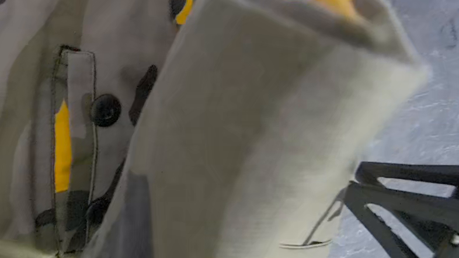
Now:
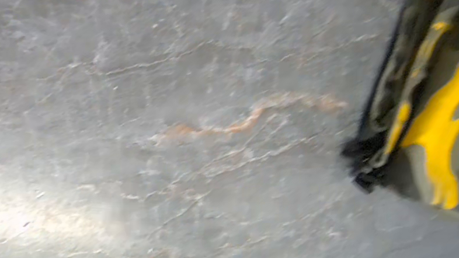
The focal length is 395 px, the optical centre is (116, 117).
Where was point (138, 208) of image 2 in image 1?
hidden
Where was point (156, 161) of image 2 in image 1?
hidden
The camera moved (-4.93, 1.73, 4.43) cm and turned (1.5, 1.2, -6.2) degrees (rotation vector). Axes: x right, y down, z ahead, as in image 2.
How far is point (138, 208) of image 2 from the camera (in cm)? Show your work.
Same point in image 1: hidden, so can't triangulate
Depth: about 25.3 cm
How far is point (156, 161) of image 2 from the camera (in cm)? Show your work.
Same point in image 1: hidden, so can't triangulate
Depth: about 24.9 cm
